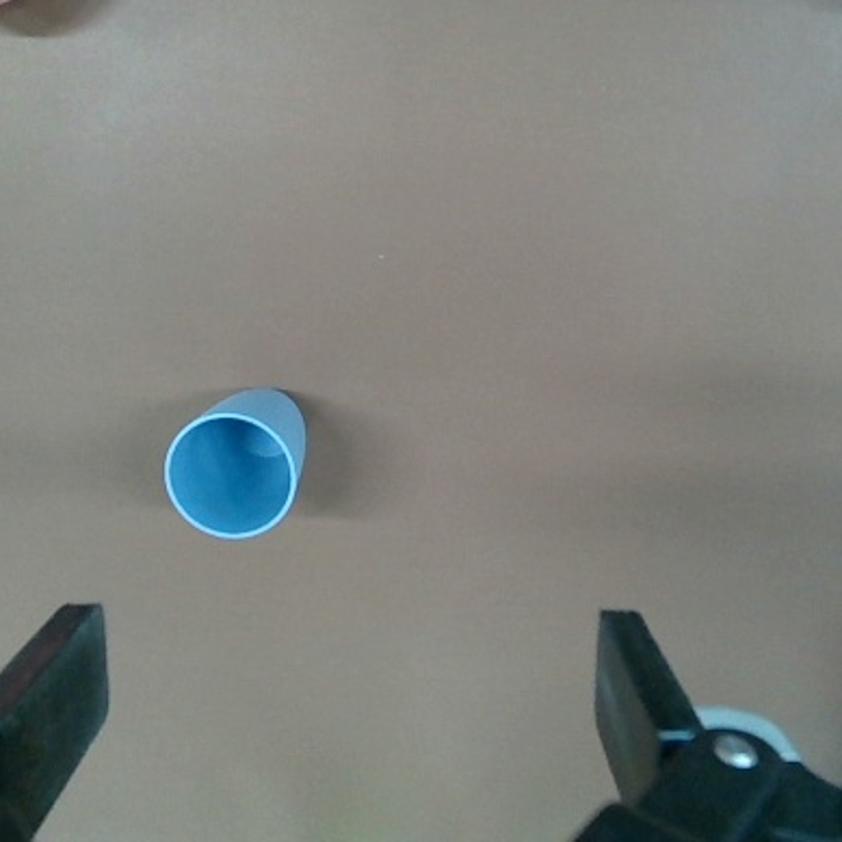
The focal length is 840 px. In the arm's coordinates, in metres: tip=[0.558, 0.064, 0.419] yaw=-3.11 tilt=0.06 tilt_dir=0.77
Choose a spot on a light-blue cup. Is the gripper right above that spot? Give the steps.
Light-blue cup: at (232, 464)
Spot straight below the gripper: (418, 318)
Error right in the picture ≈ -0.126 m
Error up in the picture ≈ -0.095 m
Picture right, in the arm's axes = (cos(yaw), sin(yaw)) = (cos(-3.11), sin(-3.11)) = (-1.000, -0.032)
Picture up, in the arm's axes = (-sin(yaw), cos(yaw)) = (0.032, -1.000)
Move = error right · picture right + error up · picture up = -0.126 · (-1.000, -0.032) + (-0.095) · (0.032, -1.000) = (0.123, 0.099) m
Target = tip + move = (0.558, 0.064) + (0.123, 0.099) = (0.681, 0.163) m
Distance to move = √(0.123² + 0.099²) = 0.158 m
Lined up (within 0.02 m)? 0.158 ≥ 0.02, so no
